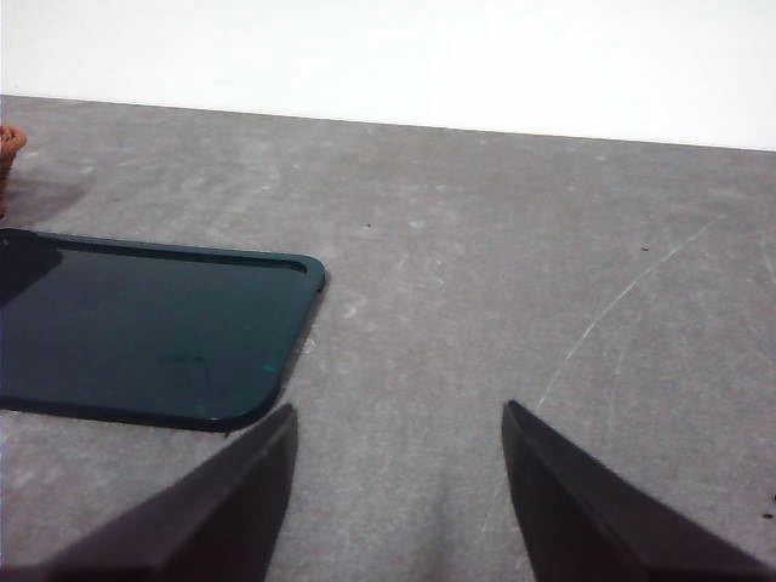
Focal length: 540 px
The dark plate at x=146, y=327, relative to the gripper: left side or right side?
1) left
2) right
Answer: 1)
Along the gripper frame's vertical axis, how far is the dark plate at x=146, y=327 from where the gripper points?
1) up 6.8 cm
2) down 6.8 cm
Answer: 2)
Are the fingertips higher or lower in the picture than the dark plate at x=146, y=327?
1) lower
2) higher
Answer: 1)
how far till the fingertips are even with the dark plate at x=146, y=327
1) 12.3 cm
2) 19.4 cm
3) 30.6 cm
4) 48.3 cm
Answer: 2)
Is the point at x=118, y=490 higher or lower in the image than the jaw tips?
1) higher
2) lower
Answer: 2)
